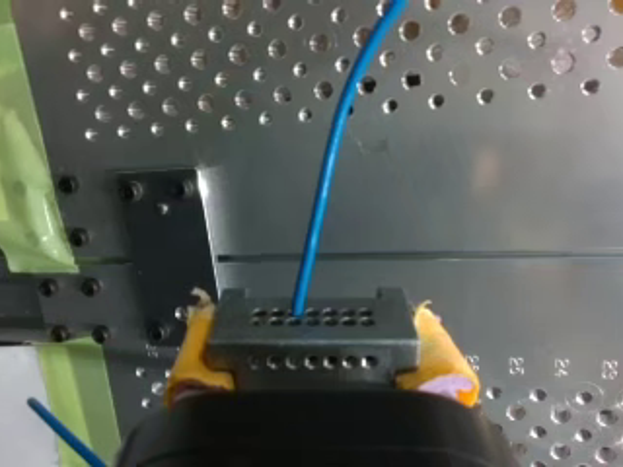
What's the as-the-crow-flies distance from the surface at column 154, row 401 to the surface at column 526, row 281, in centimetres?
22.4 cm.
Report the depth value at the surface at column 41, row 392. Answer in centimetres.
37.6 cm.
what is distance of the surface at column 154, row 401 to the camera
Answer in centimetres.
35.0 cm.
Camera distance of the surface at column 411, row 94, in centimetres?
25.9 cm.
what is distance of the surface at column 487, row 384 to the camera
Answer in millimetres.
286 mm.
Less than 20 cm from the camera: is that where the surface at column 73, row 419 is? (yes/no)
No.
